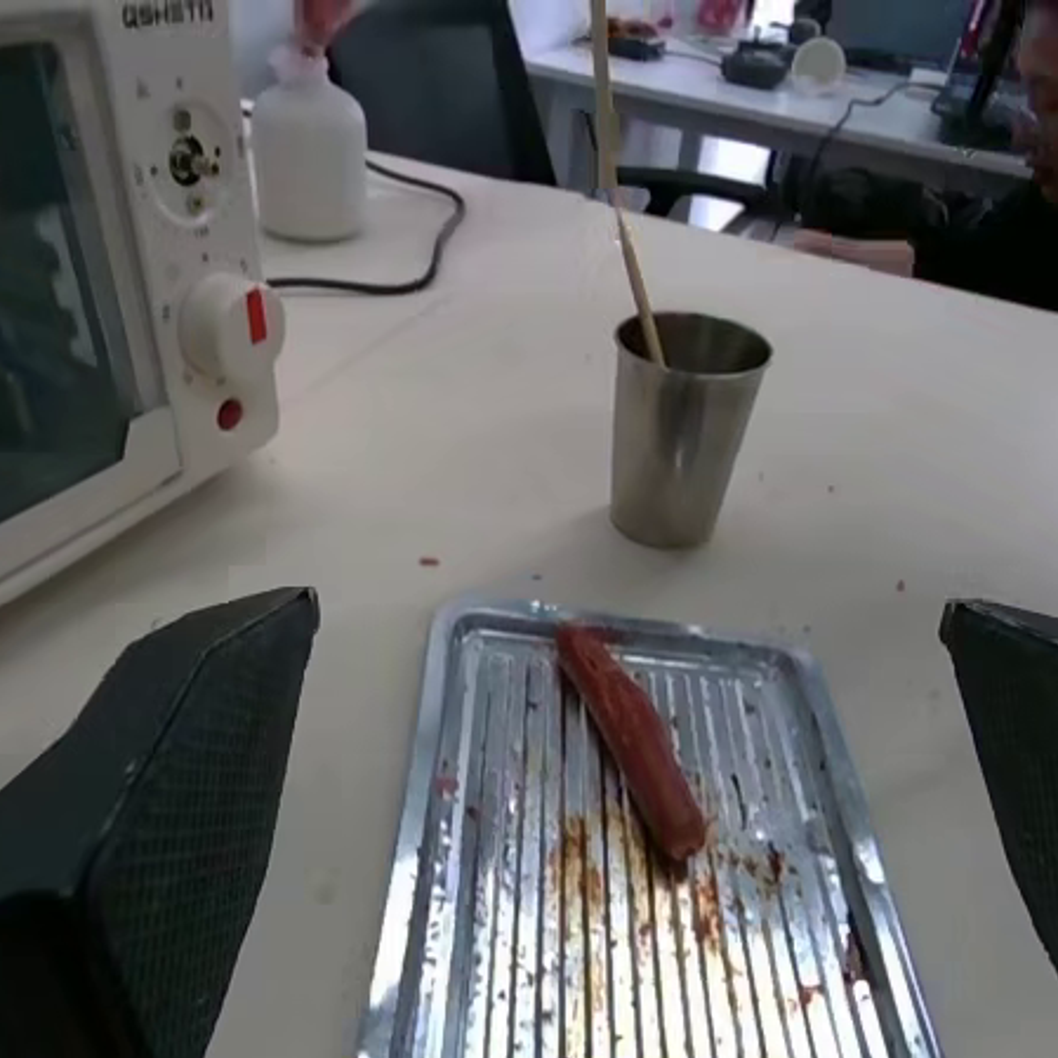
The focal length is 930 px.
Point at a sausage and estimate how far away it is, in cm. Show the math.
Pixel: (623, 712)
Edges: (610, 750), (662, 722)
Apparent size = √((662 − 610)² + (750 − 722)²) = 59 px
Physical size ≈ 1.8 cm
Depth = focal length × physical size / apparent size = 930 × 1.8 / 59 = 28.4 cm
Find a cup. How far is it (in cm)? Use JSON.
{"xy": [679, 413], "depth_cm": 34.6}
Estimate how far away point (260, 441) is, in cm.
37.2
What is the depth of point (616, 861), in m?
0.265
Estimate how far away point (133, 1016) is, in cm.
6.1
